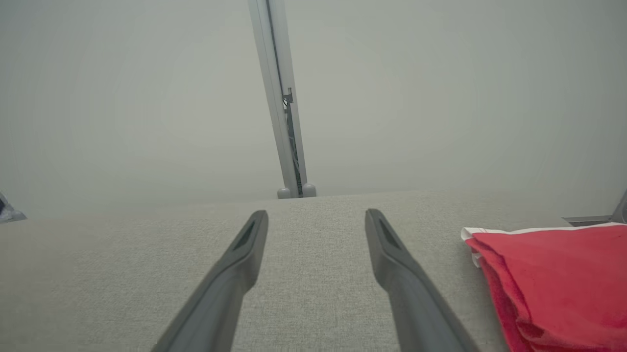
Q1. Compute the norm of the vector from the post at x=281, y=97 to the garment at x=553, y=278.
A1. About 57.6 centimeters.

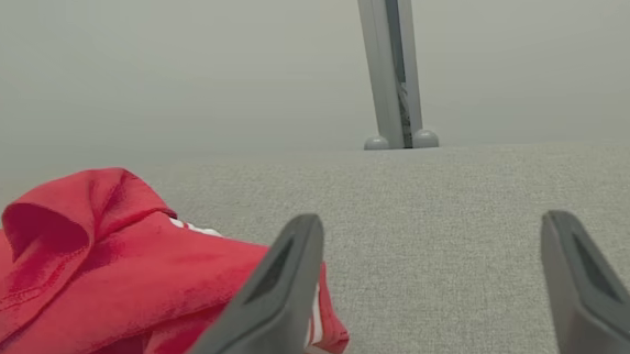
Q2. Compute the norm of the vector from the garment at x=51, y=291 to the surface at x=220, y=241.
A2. About 9.2 centimeters.

